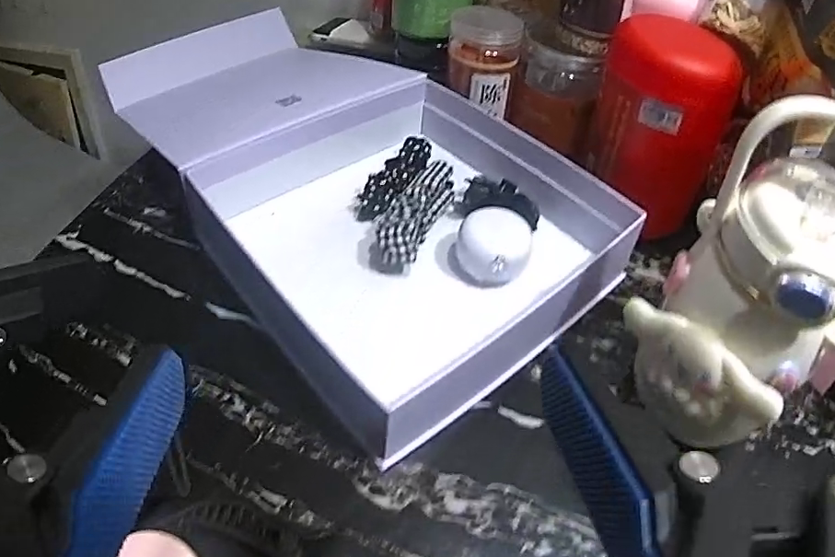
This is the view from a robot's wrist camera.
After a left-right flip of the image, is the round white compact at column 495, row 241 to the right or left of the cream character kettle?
right
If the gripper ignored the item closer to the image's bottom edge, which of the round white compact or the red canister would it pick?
the red canister
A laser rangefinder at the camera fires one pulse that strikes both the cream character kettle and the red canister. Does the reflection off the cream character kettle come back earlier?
yes
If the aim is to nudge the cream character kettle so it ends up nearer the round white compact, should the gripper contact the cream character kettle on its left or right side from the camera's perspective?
right
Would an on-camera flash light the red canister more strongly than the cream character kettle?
no
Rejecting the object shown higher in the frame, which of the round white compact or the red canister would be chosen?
the round white compact
